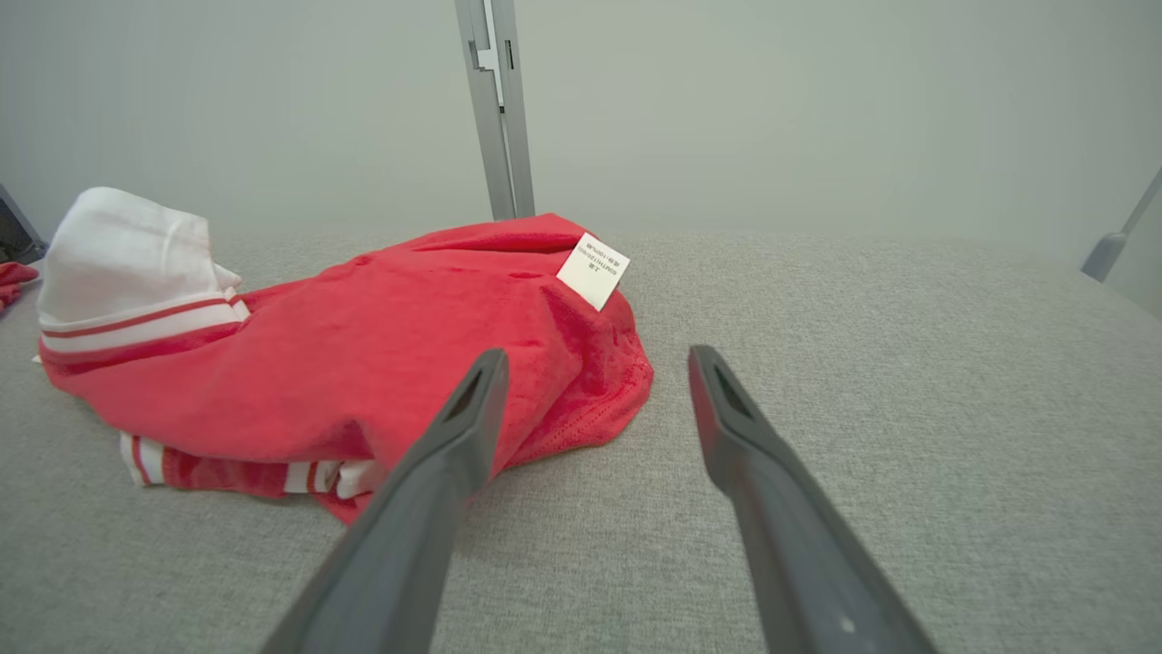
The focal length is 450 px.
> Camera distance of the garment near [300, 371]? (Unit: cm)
The camera is 16.8 cm from the garment near [300, 371].
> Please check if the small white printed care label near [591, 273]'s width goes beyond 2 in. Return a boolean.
False
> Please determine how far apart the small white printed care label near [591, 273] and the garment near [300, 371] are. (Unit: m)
approx 0.125 m
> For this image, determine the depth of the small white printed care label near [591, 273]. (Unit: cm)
Depth: 20.9 cm.
